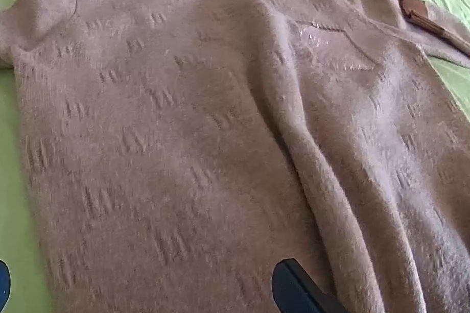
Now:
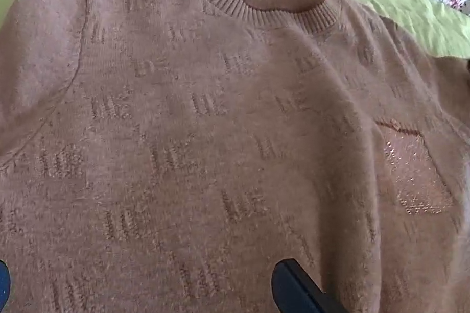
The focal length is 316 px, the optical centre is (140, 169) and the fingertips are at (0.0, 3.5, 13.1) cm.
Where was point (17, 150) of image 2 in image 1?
[42, 46]
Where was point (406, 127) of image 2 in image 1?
[327, 26]
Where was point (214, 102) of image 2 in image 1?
[166, 17]
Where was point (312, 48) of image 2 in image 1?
out of view
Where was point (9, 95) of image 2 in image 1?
[30, 28]
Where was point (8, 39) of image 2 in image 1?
out of view
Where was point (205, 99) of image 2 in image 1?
[160, 15]
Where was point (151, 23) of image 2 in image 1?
out of view
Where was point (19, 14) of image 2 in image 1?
out of view
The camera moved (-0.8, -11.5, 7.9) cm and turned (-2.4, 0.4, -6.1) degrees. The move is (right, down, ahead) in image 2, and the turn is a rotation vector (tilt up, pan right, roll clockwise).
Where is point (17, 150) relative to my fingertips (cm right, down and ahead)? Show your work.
In image 1: (42, 46)
Lens distortion: too large to triangulate
Depth by eye: about 16.9 cm
Right of the camera: about -7.0 cm
Down from the camera: about -1.0 cm
Offset = (right, down, depth) - fingertips = (-7.0, -1.0, 16.9) - (0.0, 3.5, 13.1) = (-7.0, -4.5, 3.8) cm
Between the fingers? no
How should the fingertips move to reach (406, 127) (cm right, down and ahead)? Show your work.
In image 1: (327, 26)
Lens distortion: too large to triangulate
Depth by eye: about 20.5 cm
Right of the camera: about 23.7 cm
Down from the camera: about -3.7 cm
Offset = (right, down, depth) - fingertips = (23.7, -3.7, 20.5) - (0.0, 3.5, 13.1) = (23.7, -7.2, 7.4) cm
Between the fingers? no
